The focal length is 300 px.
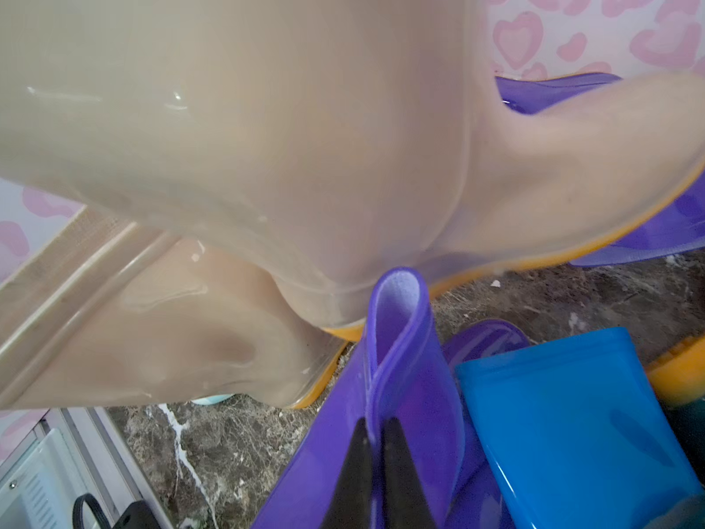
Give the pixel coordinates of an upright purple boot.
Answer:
(403,347)

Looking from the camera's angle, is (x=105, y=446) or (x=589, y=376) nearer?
(x=589, y=376)

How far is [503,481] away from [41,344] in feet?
0.916

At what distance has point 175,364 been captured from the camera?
0.199 meters

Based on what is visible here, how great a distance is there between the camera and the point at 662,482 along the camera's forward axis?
19.1cm

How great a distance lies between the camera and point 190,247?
0.160 meters

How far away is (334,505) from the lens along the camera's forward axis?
6.2 centimetres

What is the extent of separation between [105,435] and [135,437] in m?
0.049

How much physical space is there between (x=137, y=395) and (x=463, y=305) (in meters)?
0.308

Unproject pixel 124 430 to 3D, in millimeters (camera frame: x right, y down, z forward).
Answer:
(-303, 207, 419)

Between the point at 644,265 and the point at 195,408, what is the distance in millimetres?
561

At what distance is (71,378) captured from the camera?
15.5cm

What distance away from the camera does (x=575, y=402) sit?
217 mm

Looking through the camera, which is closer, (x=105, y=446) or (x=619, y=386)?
(x=619, y=386)

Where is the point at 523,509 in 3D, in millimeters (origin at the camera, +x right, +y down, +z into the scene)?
(121, 160, 198)

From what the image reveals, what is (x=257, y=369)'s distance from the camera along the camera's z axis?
0.846ft

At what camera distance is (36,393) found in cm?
14.8

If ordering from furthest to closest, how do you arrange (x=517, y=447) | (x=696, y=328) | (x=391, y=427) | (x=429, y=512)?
1. (x=696, y=328)
2. (x=517, y=447)
3. (x=391, y=427)
4. (x=429, y=512)
